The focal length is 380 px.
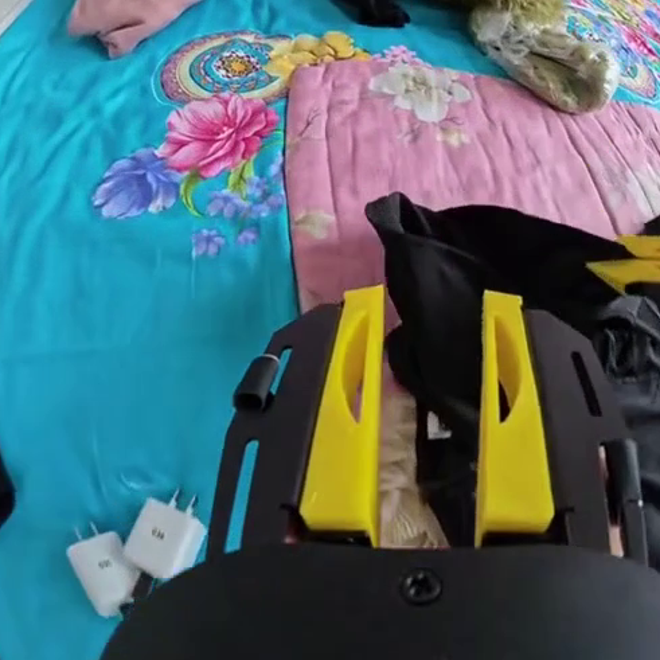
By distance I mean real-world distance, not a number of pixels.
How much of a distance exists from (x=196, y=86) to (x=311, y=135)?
153mm

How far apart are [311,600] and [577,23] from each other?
0.922m

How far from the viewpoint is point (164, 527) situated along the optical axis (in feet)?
0.716

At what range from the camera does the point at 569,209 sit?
1.063 feet

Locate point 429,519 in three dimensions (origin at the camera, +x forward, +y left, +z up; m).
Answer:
(0.235, -0.061, -0.130)

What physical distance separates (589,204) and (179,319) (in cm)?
41.6

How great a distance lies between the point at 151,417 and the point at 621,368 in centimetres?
38.2

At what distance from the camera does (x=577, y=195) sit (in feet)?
1.088

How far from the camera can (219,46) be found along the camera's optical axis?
0.380 metres

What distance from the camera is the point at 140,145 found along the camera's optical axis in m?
0.323

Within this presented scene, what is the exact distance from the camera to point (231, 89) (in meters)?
0.356

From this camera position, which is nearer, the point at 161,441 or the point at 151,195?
the point at 161,441

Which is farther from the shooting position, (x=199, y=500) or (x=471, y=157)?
(x=471, y=157)

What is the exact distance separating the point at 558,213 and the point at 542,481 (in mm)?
353

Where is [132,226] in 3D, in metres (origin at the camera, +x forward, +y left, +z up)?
(0.293, 0.169, 0.079)

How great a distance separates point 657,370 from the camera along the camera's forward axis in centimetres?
26.4

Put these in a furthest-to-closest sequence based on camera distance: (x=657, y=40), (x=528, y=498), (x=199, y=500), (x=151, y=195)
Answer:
1. (x=657, y=40)
2. (x=151, y=195)
3. (x=199, y=500)
4. (x=528, y=498)

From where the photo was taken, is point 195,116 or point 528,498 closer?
point 528,498

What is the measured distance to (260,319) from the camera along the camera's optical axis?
27.9cm

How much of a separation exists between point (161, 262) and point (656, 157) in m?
0.653

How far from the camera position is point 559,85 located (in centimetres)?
36.1

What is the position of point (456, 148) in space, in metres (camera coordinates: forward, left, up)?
(0.337, -0.121, 0.184)

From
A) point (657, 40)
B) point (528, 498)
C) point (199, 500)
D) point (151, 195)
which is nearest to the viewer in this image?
point (528, 498)
